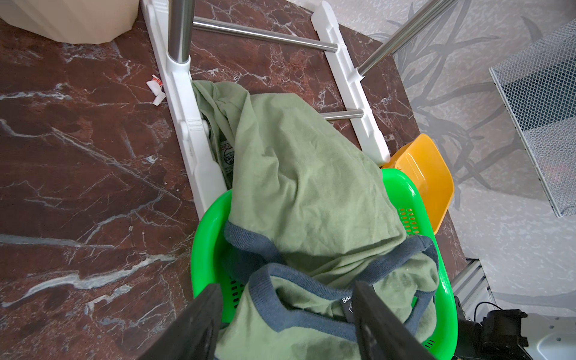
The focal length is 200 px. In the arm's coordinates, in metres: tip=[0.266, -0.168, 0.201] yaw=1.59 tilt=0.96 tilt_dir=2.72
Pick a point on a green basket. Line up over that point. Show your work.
Green basket: at (207, 270)
Spot straight below the gripper: (207, 273)
Error right in the picture: about -0.018 m
Error up in the picture: about 0.006 m
Picture right, in the arm's axes = (cos(yaw), sin(yaw)) = (cos(1.59), sin(1.59)) = (-0.019, 1.000)
Picture up, in the arm's axes = (-sin(yaw), cos(yaw)) = (-1.000, -0.019)
Move = error right * picture right + error up * picture up = -0.018 * (-0.019, 1.000) + 0.006 * (-1.000, -0.019) = (-0.006, -0.018) m
New position = tip + move = (0.266, -0.168) + (-0.006, -0.018) = (0.260, -0.186) m
Distance to move = sqrt((-0.006)^2 + (-0.018)^2) = 0.019 m
Lined up already (within 0.02 m)? 0.019 < 0.02, so yes
